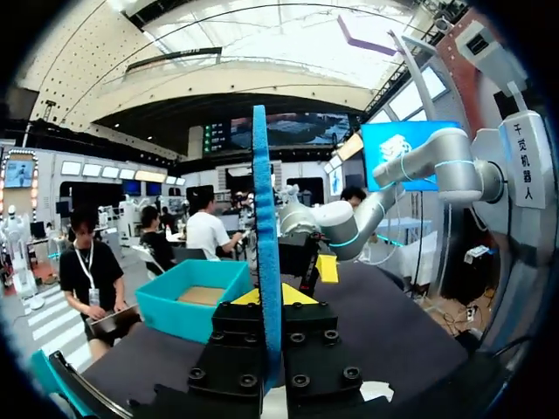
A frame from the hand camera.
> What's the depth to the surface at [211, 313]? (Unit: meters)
About 0.389 m from the camera.
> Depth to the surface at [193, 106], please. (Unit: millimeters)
5032 mm, roughly.
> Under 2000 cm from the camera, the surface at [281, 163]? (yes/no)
Yes
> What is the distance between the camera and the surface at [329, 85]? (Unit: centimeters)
The surface at [329, 85] sits about 461.1 cm away.
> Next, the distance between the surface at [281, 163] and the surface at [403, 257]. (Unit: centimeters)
624.5 cm
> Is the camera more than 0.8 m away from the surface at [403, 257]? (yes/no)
Yes
